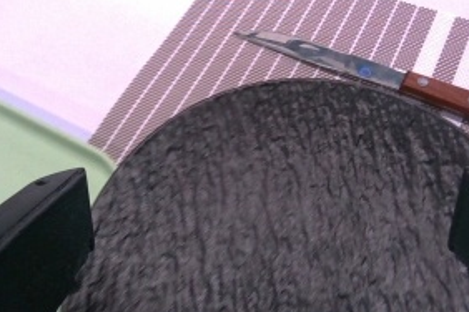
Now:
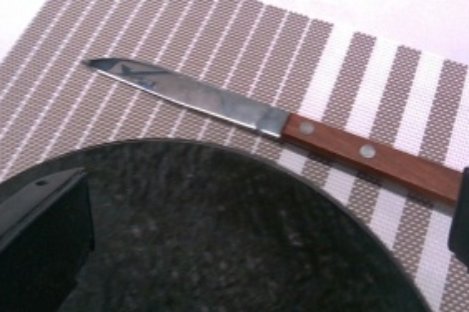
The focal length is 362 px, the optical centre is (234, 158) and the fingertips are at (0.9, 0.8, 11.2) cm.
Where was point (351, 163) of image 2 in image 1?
[459, 110]
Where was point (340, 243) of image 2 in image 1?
[458, 156]
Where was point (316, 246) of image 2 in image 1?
[439, 159]
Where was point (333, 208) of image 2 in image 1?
[453, 130]
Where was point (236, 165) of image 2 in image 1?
[374, 99]
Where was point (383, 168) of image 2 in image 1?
out of view
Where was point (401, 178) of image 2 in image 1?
out of view
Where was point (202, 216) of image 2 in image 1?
[344, 137]
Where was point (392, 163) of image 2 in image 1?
out of view
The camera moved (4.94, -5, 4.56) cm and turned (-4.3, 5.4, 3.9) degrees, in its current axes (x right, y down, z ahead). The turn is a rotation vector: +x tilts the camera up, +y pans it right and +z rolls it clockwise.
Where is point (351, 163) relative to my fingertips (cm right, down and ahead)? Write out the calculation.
Match in image 1: (459, 110)
Lens distortion: small
Corrected for the turn = (459, 110) rotated by (4.3, -5.4, -3.9) degrees = (412, 72)
Shift in y = 72 - 163 = -91 px
Pixels from centre = 72 - 158 = -86 px
Depth = (focal length * move down - pixels from centre * move ahead) / shift = (362 * (-5) - (-86) * 4.56) / (-91) = (-1810 - (-392.16)) / (-91) = -1417.84 / (-91) = 15.6 cm
Right of the camera = (x - centre x) * depth / focal length = (351 - 234) * 15.6 / 362 = 5.0 cm
Down from the camera = (y - centre y) * depth / focal length = (163 - 158) * 15.6 / 362 = 0.2 cm
Offset = (right, down, depth) - fingertips = (5.0, 0.2, 15.6) - (0.9, 0.8, 11.2) = (4.1, -0.6, 4.4) cm
Between the fingers? no
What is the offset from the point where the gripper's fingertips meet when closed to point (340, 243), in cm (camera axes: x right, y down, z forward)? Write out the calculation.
Match in image 1: (458, 156)
Lens distortion: small
Corrected for the turn = (458, 156) rotated by (4.3, -5.4, -3.9) degrees = (413, 116)
Shift in y = 116 - 243 = -127 px
Pixels from centre = 116 - 158 = -42 px
Depth = (focal length * move down - pixels from centre * move ahead) / shift = (362 * (-5) - (-42) * 4.56) / (-127) = (-1810 - (-191.52)) / (-127) = -1618.48 / (-127) = 12.7 cm
Right of the camera = (x - centre x) * depth / focal length = (340 - 234) * 12.7 / 362 = 3.7 cm
Down from the camera = (y - centre y) * depth / focal length = (243 - 158) * 12.7 / 362 = 3.0 cm
Offset = (right, down, depth) - fingertips = (3.7, 3.0, 12.7) - (0.9, 0.8, 11.2) = (2.8, 2.2, 1.5) cm
Between the fingers? no
